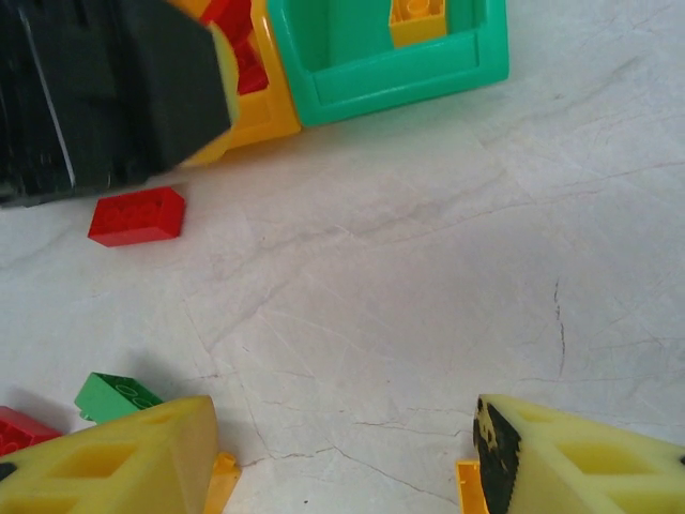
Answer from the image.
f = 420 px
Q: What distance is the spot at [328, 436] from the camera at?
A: 21.2 centimeters
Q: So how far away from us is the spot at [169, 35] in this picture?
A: 14.4 centimeters
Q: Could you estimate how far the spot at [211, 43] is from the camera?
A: 16.4 centimeters
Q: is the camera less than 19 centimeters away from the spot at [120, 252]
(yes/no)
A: no
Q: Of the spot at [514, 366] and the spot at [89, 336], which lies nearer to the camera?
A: the spot at [514, 366]
